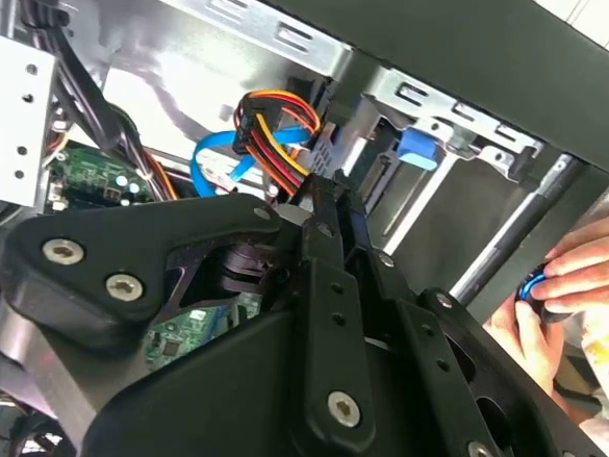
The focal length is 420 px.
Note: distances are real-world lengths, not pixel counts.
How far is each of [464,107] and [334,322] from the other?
108 mm

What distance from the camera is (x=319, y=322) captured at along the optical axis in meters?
0.078

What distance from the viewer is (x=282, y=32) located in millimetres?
129

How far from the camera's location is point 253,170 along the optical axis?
0.335m

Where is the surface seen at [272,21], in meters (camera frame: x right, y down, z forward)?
(-0.010, -0.064, 0.127)

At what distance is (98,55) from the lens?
222 millimetres

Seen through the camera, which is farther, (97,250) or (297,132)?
(297,132)

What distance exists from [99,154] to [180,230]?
0.249m

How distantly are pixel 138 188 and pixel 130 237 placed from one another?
247mm

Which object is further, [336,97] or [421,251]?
[421,251]

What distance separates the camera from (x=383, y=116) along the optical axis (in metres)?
0.174

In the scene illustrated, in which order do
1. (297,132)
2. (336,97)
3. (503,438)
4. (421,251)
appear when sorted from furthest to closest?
(421,251)
(297,132)
(336,97)
(503,438)

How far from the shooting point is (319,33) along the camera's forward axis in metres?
0.131

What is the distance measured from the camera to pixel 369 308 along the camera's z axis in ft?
0.367

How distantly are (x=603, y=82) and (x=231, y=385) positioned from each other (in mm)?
169

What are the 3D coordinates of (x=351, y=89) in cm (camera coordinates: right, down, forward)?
(1.6, -4.8, 14.3)

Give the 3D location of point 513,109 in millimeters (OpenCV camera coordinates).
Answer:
(78, -44, 153)

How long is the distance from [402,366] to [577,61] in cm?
13.2

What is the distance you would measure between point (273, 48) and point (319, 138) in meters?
0.099

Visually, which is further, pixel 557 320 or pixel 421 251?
pixel 557 320

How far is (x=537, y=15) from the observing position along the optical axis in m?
0.136

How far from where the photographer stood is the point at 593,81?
0.497 ft

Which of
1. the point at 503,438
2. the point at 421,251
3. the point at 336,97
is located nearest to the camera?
the point at 503,438
